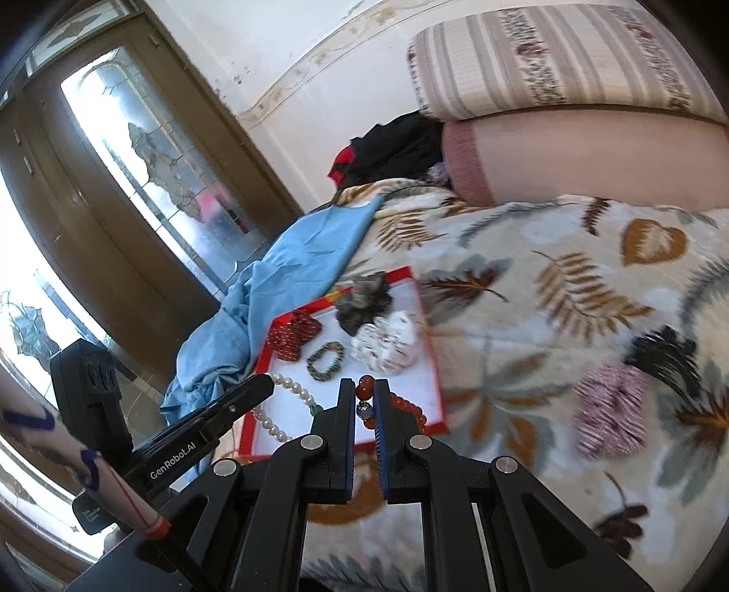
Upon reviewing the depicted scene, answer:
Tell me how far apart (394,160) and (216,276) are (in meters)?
0.828

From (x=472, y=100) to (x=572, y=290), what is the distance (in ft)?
1.232

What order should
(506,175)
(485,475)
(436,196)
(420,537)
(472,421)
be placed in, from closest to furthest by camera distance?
(485,475) < (420,537) < (472,421) < (506,175) < (436,196)

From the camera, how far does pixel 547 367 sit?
23.4 centimetres

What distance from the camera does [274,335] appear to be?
0.436 meters

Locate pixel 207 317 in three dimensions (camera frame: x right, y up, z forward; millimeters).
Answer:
(-622, -11, 1021)

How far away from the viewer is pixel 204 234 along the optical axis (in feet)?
3.252

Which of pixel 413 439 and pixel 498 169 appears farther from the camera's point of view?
pixel 498 169

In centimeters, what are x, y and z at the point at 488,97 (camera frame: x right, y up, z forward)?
(22.6, 38.1, 34.3)

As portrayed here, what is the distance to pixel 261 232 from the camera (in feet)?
3.850

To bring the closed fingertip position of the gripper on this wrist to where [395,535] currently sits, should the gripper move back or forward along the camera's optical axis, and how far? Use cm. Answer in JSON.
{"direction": "forward", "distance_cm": 5.9}

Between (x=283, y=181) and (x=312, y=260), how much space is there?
0.764 m

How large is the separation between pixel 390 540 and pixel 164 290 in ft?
3.556

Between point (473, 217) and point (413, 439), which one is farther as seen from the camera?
point (473, 217)

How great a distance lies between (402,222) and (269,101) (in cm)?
93.7

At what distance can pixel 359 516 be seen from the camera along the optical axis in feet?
0.705

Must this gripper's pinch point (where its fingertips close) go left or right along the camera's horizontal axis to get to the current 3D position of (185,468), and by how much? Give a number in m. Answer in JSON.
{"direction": "left", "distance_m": 0.091}

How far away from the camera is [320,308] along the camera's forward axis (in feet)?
1.572

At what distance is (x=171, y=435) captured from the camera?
11.8 centimetres

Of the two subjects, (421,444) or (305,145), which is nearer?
(421,444)

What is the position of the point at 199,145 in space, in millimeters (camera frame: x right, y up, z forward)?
(-681, 719, 886)

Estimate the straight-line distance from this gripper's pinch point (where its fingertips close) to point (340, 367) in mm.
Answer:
243

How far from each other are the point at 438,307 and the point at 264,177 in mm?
1123

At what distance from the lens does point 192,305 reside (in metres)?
0.974

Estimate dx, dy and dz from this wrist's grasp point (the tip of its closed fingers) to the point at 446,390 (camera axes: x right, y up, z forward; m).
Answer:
(0.090, -0.045, 0.151)

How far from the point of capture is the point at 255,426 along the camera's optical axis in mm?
357

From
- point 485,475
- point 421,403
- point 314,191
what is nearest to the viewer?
point 485,475
